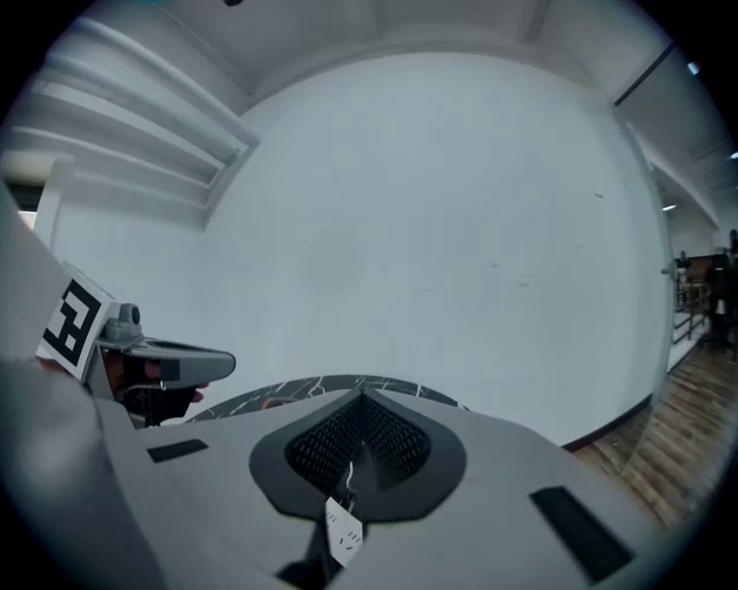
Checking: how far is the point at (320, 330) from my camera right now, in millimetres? approximately 687 mm
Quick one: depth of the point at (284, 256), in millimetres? approximately 718 mm
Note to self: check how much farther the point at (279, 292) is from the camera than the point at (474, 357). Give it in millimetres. approximately 171 mm
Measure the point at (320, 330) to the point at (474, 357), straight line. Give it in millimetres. approximately 594 mm
